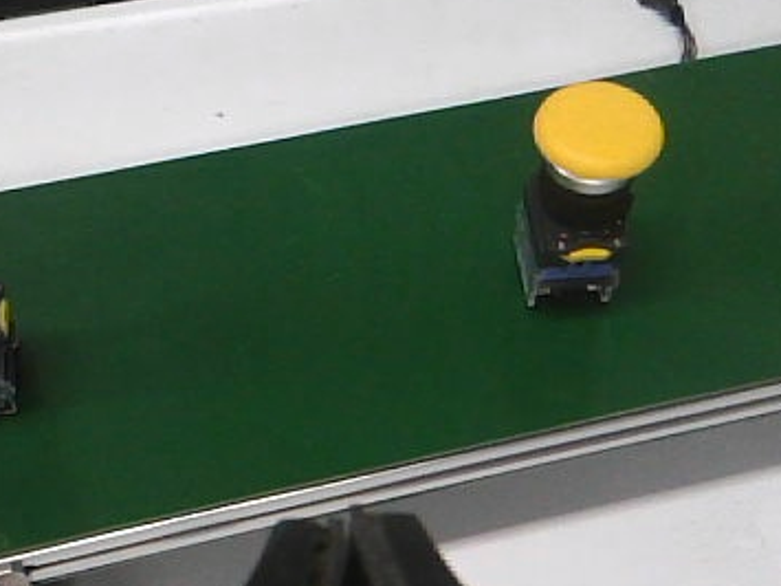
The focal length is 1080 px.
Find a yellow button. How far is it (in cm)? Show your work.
Location: (599, 131)
Opposite edges: (533, 131), (663, 131)
Span in the image = 663 - 533 = 130 px
Real span ≈ 3.7 cm
Distance = focal length · real span / span in the image = 1080 · 3.7 / 130 = 30.7 cm
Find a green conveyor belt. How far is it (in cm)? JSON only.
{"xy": [282, 313], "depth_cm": 37.6}
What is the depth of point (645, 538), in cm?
40.1
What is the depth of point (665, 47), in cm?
54.0
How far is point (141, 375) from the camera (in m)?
0.36
